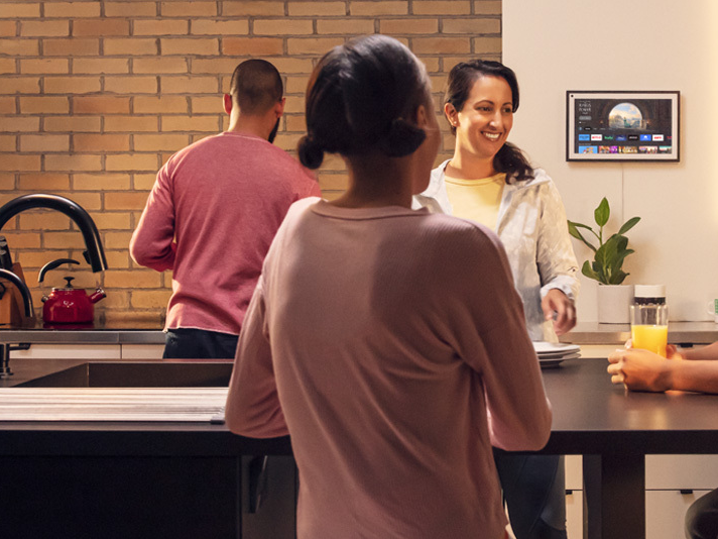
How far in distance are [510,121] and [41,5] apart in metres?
2.39

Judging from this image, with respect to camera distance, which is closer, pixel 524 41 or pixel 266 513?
pixel 266 513

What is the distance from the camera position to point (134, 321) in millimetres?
4025

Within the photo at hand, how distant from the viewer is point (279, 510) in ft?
5.80

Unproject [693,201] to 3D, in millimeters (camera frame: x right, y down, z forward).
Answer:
(1197, -246, 3612)

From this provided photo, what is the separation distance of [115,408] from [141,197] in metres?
2.65

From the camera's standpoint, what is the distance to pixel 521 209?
99.1 inches

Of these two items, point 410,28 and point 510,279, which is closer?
point 510,279

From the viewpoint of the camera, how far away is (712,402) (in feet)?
5.17

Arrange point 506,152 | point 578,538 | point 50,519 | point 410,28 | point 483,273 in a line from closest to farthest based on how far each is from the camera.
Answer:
point 483,273 < point 50,519 < point 506,152 < point 578,538 < point 410,28

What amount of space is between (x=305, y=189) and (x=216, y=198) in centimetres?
22

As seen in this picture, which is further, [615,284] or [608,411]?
[615,284]

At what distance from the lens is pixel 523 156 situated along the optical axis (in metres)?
2.60

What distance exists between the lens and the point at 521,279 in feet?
8.23

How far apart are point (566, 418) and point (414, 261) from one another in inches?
17.3

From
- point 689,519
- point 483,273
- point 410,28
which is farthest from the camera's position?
point 410,28

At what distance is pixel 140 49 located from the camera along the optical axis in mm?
4101

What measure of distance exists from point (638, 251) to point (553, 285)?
54.2 inches

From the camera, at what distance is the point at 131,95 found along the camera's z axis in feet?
13.5

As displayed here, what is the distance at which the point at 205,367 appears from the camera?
2079 millimetres

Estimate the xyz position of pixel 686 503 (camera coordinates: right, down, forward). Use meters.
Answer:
(1.01, 0.72, 3.10)

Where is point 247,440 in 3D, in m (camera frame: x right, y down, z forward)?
(-0.14, 0.22, 1.38)

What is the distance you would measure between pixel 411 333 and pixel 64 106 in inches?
130
